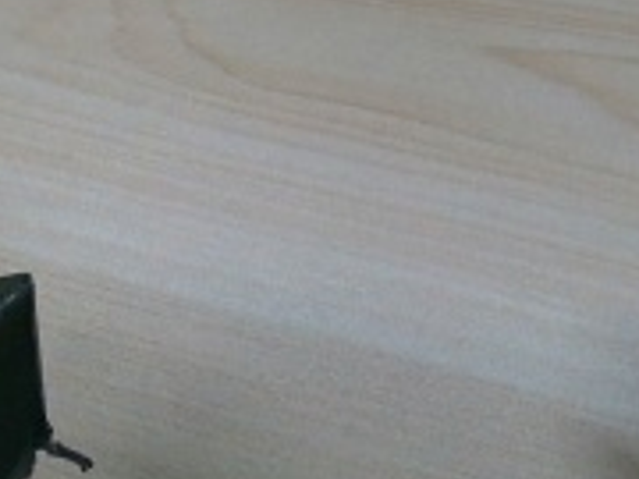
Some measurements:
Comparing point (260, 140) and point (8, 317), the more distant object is point (260, 140).
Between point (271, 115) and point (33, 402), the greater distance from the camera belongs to point (271, 115).
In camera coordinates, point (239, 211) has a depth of 13.5 centimetres.
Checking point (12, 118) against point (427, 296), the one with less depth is point (427, 296).
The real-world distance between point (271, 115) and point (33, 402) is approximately 7.8 centimetres.
